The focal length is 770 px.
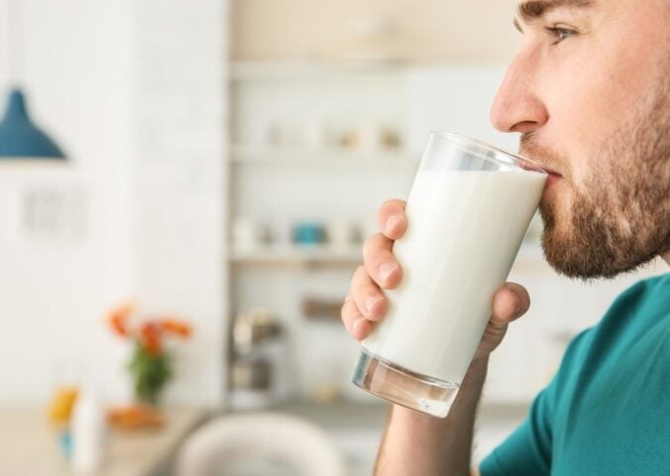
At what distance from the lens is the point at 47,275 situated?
3.76m

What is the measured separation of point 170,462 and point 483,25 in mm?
2493

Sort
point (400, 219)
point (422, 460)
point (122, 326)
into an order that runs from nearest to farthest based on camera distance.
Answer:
point (400, 219) < point (422, 460) < point (122, 326)

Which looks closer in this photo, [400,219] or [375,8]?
[400,219]

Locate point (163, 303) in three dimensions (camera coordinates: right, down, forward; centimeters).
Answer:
(-80, 31, 359)

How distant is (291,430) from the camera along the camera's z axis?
2.34 m

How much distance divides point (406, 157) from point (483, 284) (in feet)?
9.33

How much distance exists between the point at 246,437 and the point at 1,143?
116cm

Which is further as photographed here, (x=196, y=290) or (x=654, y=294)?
(x=196, y=290)

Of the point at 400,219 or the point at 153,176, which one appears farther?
the point at 153,176

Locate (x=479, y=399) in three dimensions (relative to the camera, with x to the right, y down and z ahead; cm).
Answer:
(19, 21, 101)

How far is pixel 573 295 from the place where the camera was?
375cm

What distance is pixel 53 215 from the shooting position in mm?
3762

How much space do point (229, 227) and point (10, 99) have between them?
4.83 ft

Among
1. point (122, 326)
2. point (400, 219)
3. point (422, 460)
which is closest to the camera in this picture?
point (400, 219)

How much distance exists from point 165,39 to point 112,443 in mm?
1814

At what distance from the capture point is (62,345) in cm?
378

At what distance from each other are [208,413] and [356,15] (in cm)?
203

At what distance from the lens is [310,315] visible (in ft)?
12.4

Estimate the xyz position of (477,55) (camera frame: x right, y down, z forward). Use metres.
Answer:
(0.70, -0.89, 3.79)

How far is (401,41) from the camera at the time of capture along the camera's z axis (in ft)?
12.5

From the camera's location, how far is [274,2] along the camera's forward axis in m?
3.77

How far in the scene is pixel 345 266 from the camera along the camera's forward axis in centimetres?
383
